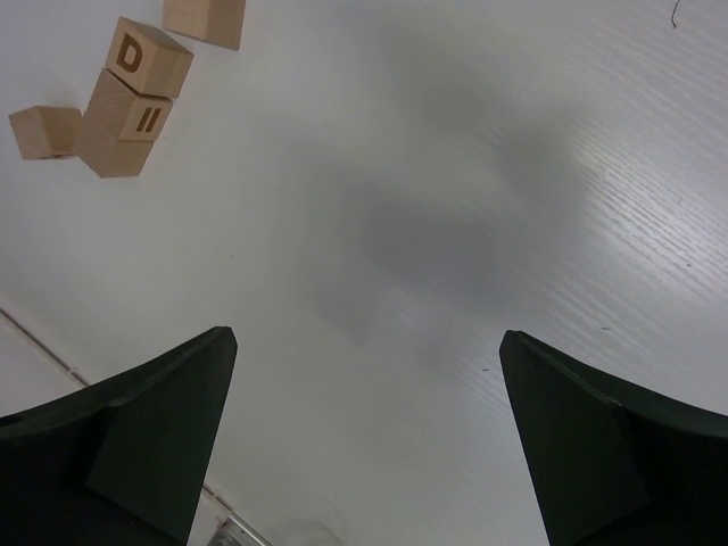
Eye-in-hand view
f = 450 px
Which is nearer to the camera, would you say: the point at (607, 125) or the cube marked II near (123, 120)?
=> Of the point at (607, 125) and the cube marked II near (123, 120), the camera is closer to the point at (607, 125).
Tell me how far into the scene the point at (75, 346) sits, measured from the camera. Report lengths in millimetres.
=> The camera is separated from the point at (75, 346) by 375mm.
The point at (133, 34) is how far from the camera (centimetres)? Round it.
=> Seen from the camera, the point at (133, 34) lies at a depth of 25cm.
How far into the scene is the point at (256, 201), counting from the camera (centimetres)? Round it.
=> The camera sees the point at (256, 201) at a depth of 28cm.
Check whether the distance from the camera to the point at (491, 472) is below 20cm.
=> No
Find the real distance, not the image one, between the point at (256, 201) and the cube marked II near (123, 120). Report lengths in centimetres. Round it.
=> Taking depth into account, the point at (256, 201) and the cube marked II near (123, 120) are 9cm apart.
